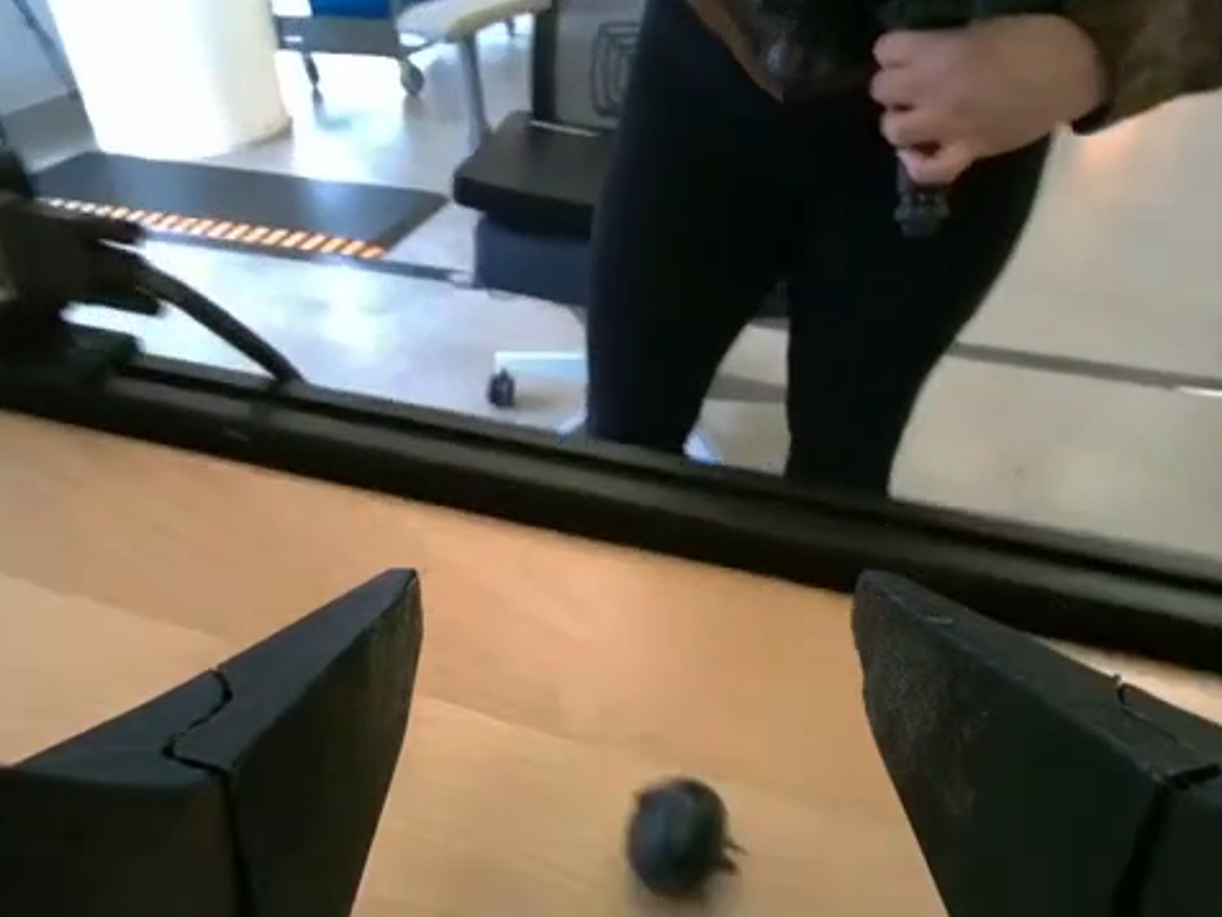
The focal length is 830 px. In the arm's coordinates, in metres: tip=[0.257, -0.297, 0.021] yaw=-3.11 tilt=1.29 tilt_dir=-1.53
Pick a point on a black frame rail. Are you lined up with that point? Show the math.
Black frame rail: pixel (1200, 612)
Going straight down, the gripper lands at: (633, 865)
Offset right in the image ≈ 0.140 m
Offset up in the image ≈ 0.064 m
Image right, in the arm's axes = (cos(yaw), sin(yaw)) = (cos(-3.11), sin(-3.11)) = (-1.000, -0.032)
Image up, in the arm's axes = (-sin(yaw), cos(yaw)) = (0.032, -1.000)
Move = offset right × image right + offset up × image up = 0.140 × (-1.000, -0.032) + 0.064 × (0.032, -1.000) = (-0.138, -0.068) m
New position = tip + move = (0.257, -0.297) + (-0.138, -0.068) = (0.119, -0.365) m
Distance to move = √((-0.138)² + (-0.068)²) = 0.154 m
Lined up (within 0.02 m)? 0.154 ≥ 0.02, so no
